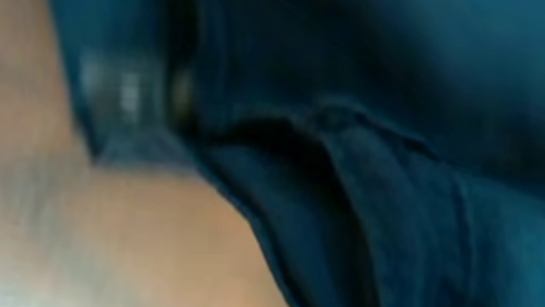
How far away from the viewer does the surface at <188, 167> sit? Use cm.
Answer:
Approx. 24.8 cm.
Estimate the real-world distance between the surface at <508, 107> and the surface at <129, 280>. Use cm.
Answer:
Approx. 21.7 cm.
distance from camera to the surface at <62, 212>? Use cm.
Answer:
Approx. 23.4 cm.
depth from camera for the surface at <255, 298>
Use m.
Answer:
Approx. 0.260 m.
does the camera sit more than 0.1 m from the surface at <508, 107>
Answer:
Yes.
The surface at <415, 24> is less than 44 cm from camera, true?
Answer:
Yes.
